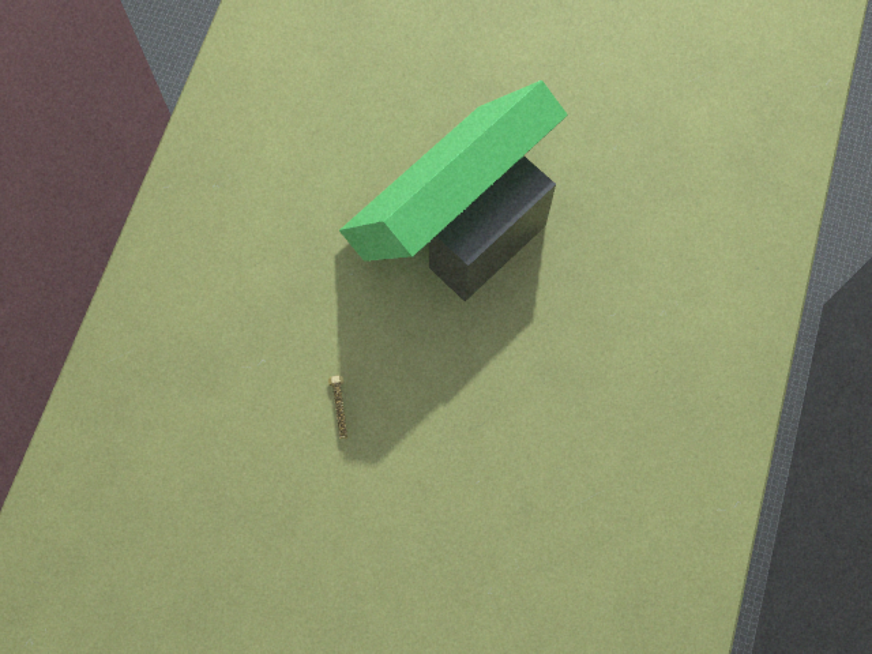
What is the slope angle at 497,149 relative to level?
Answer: 28 deg.
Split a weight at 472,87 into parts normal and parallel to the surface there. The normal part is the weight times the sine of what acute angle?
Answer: 90 deg.
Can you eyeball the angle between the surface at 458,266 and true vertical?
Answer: 1 deg.
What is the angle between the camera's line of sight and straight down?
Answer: 19 deg.
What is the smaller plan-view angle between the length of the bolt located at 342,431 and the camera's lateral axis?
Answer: 81 deg.
